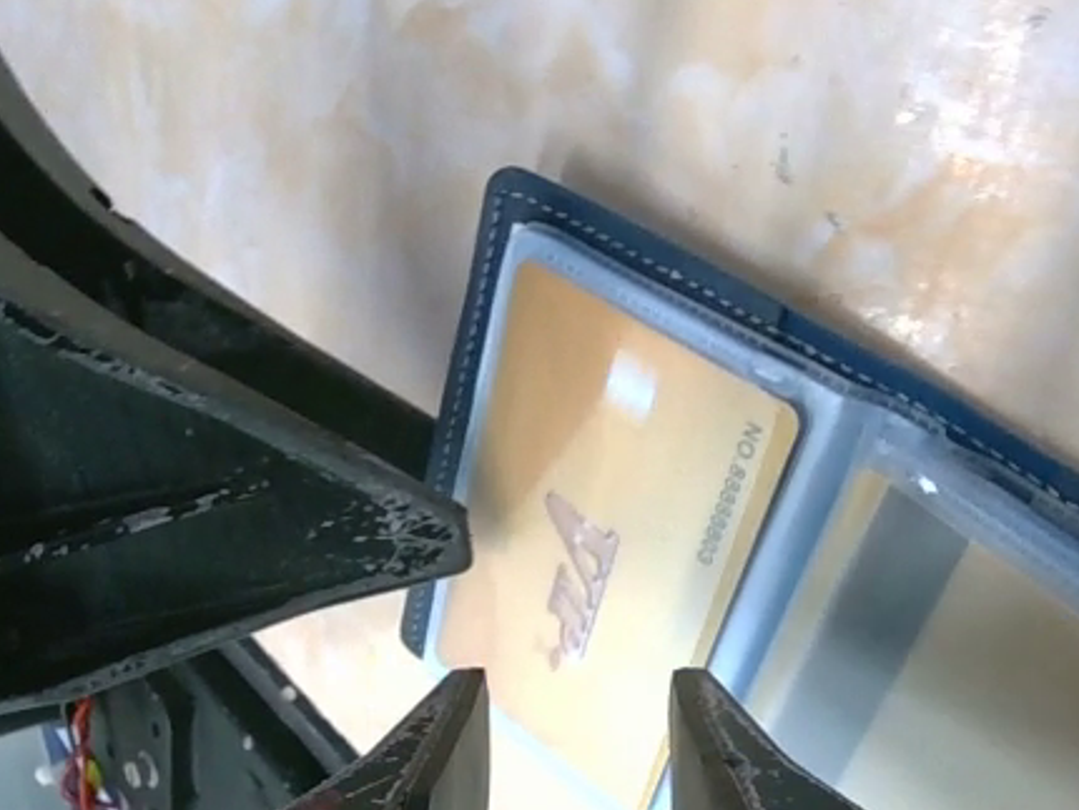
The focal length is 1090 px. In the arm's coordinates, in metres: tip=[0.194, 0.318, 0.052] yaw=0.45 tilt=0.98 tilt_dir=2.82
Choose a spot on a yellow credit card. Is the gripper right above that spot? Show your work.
Yellow credit card: pixel (611, 535)
Spot straight below the gripper: (719, 642)
Offset right in the picture ≈ -0.023 m
Offset up in the picture ≈ 0.013 m
Picture right, in the arm's axes = (cos(yaw), sin(yaw)) = (cos(0.45), sin(0.45)) = (0.900, 0.435)
Picture up, in the arm's axes = (-sin(yaw), cos(yaw)) = (-0.435, 0.900)
Move = offset right × picture right + offset up × picture up = -0.023 × (0.900, 0.435) + 0.013 × (-0.435, 0.900) = (-0.026, 0.002) m
Target = tip + move = (0.194, 0.318) + (-0.026, 0.002) = (0.168, 0.320) m
Distance to move = √((-0.026)² + 0.002²) = 0.026 m
Lined up (within 0.02 m)? 0.026 ≥ 0.02, so no
